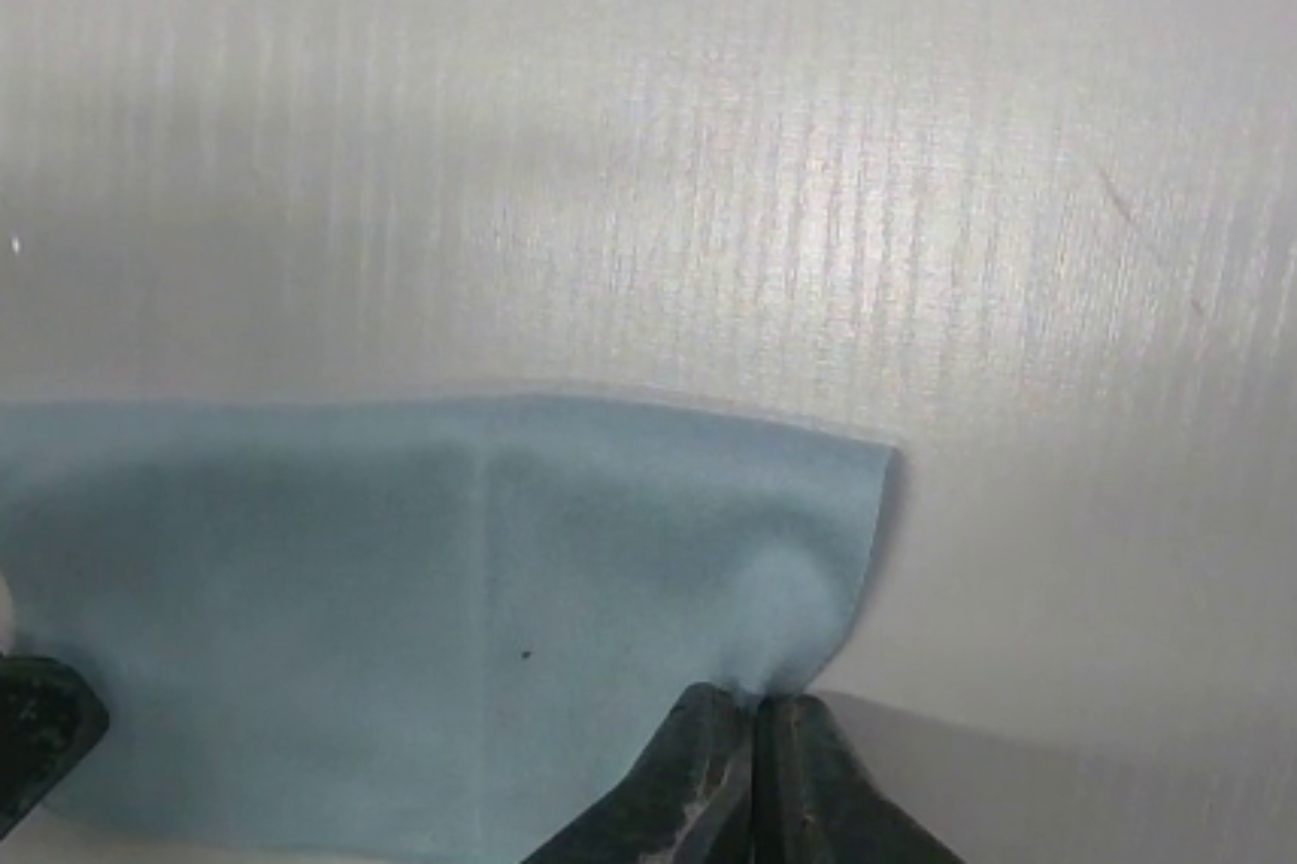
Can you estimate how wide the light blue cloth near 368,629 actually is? Roughly 2.6 inches.
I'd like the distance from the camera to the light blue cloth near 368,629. I'd say 6.5 inches.
